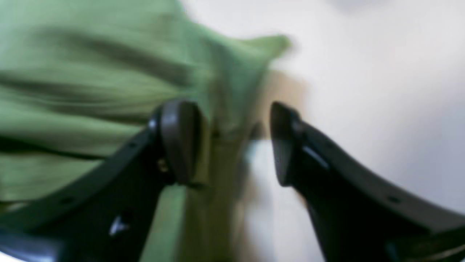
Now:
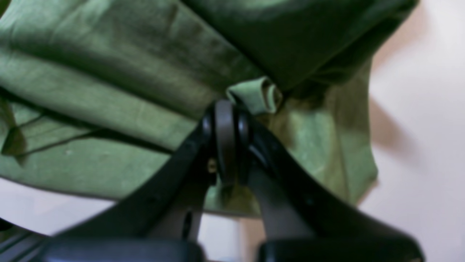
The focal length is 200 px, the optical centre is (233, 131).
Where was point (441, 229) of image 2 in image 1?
out of view
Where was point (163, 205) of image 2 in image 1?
on the gripper
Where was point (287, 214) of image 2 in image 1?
on the gripper
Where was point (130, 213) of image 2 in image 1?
on the gripper
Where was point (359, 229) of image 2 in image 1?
on the gripper
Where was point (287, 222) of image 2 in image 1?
on the gripper
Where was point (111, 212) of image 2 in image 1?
on the gripper
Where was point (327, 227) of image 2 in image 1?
on the gripper
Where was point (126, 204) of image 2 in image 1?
on the gripper
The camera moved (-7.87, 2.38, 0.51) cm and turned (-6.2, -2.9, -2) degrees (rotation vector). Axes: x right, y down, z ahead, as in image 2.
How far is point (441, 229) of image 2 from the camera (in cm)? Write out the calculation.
Match in image 1: out of view, so can't triangulate
Depth by eye ≈ 15.8 cm
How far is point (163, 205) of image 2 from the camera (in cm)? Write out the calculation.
Match in image 1: it moves with the camera, so can't triangulate
Depth by eye ≈ 5.5 cm
